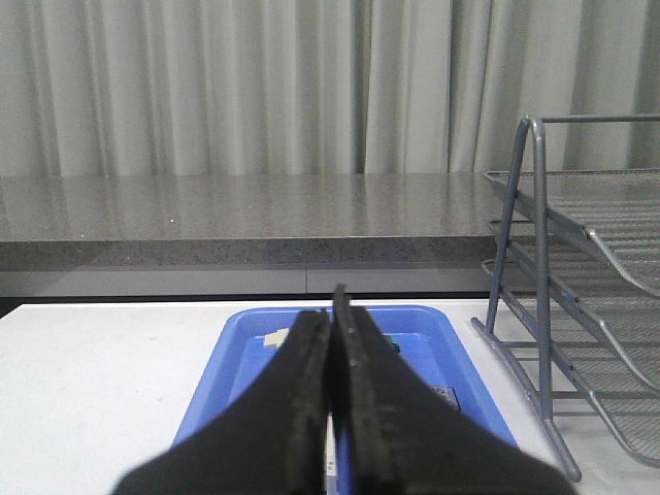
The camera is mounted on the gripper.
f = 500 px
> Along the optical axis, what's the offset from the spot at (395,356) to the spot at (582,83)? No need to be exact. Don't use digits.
four feet
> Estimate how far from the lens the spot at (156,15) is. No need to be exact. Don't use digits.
four feet
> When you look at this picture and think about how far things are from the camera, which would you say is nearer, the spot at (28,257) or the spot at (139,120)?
the spot at (28,257)
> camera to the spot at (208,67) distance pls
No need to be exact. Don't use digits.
four feet
